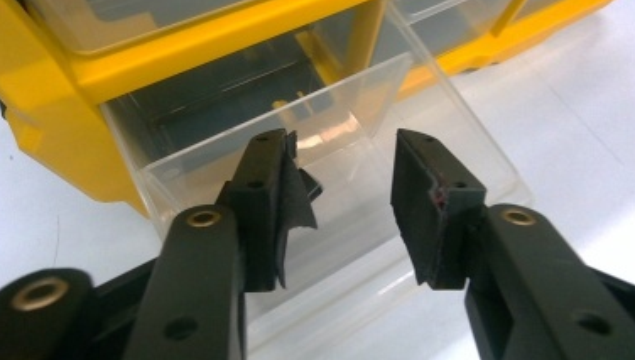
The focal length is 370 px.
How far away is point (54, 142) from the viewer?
0.379 ft

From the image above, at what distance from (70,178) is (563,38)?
0.357 metres

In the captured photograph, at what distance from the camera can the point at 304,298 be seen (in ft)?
0.677

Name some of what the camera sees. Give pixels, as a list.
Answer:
- drawer (303,141)

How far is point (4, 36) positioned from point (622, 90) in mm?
373

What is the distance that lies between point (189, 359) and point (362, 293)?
17.2 cm

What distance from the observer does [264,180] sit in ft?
0.282

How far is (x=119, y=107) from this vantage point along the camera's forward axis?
144 mm

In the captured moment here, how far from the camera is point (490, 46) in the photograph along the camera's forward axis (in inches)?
10.17

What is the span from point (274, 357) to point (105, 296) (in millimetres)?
147

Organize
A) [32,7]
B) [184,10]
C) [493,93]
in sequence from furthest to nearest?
[493,93] > [184,10] > [32,7]

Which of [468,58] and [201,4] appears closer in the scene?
[201,4]

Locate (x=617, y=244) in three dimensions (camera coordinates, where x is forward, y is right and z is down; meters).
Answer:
(0.235, 0.197, 0.042)

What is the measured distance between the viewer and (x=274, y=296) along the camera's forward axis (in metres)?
0.205

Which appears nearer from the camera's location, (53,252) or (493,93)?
(53,252)

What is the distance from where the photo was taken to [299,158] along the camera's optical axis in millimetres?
226

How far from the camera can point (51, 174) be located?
22.0 cm

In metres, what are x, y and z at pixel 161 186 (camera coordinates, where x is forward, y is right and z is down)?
(0.131, -0.056, 0.002)
